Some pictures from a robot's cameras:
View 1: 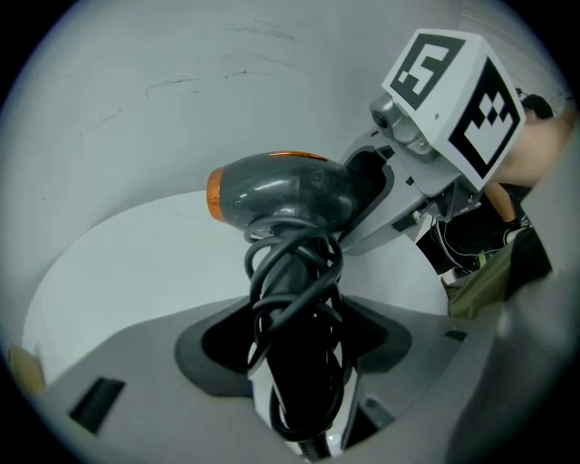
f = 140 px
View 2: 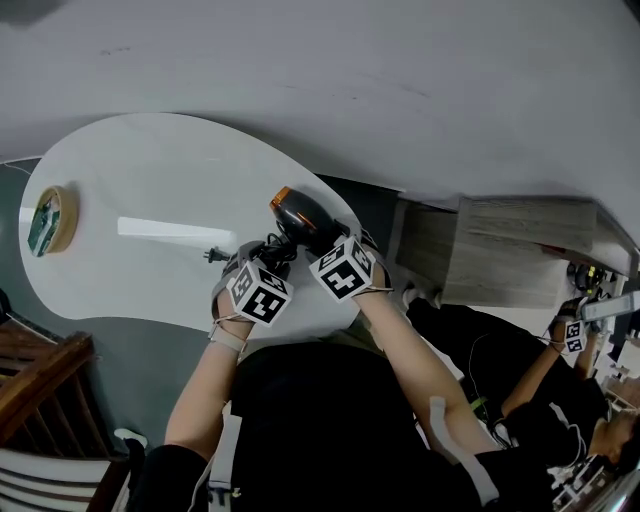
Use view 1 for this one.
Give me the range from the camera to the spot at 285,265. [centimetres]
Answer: 10.1 cm
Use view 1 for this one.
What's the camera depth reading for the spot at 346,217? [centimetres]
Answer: 10.8 cm
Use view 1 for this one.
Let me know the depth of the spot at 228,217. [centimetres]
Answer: 10.9 cm
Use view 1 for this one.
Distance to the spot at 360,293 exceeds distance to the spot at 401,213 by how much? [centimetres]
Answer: 6.9 cm
